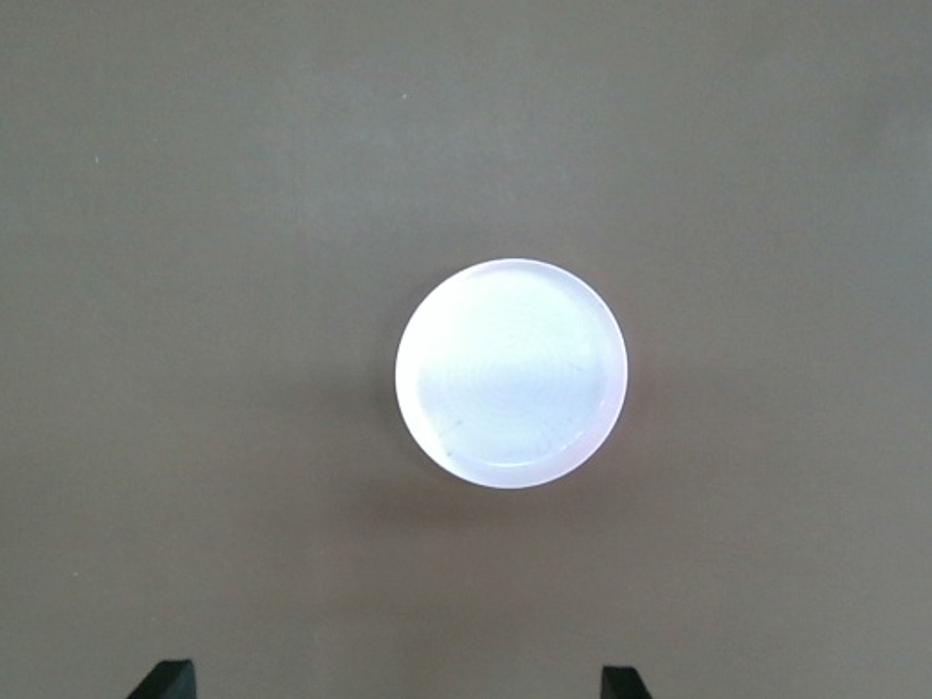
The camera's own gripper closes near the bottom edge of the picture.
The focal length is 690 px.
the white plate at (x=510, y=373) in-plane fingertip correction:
Right: 64 millimeters, then up: 59 millimeters
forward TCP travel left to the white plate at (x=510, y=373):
408 millimeters
